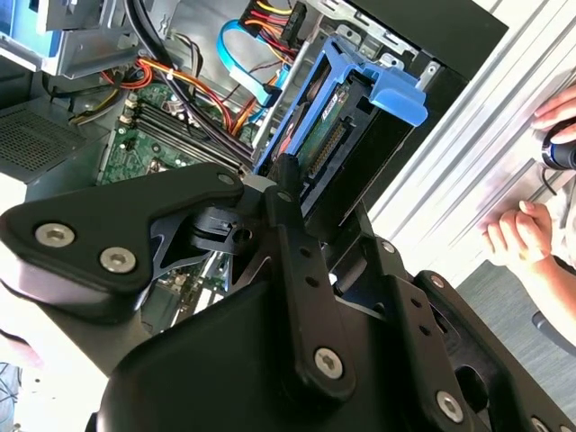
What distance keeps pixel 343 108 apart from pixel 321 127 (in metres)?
0.014

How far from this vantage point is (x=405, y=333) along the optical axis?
81 mm

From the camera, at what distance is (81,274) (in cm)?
6.2

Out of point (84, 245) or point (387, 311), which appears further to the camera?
point (387, 311)

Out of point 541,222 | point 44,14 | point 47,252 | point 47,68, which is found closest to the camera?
point 47,252

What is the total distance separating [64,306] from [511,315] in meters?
1.979

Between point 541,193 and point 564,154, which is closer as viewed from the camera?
point 564,154

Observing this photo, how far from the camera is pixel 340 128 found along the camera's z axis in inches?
5.01

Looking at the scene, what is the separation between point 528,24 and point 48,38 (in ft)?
1.423

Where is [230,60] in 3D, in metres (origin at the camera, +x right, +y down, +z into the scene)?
(-0.036, -0.098, 0.227)

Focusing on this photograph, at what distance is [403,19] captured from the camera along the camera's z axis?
213 mm

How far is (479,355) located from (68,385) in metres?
0.097

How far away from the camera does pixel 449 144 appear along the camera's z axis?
42.4cm

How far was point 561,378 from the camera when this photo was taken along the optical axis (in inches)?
72.29

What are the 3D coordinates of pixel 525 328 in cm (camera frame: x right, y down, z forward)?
(113.5, 54.4, 167.9)

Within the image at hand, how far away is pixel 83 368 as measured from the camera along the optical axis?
0.062 m

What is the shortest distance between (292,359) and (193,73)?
1.085ft

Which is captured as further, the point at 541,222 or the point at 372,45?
the point at 541,222

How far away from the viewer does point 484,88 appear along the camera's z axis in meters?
0.392

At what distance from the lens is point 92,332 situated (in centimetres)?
6.5

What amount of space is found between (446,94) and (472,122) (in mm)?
210

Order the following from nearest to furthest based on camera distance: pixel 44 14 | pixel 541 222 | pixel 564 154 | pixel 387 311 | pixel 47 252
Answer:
pixel 47 252 < pixel 387 311 < pixel 44 14 < pixel 564 154 < pixel 541 222

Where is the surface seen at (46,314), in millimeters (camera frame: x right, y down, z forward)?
(-43, 18, 63)
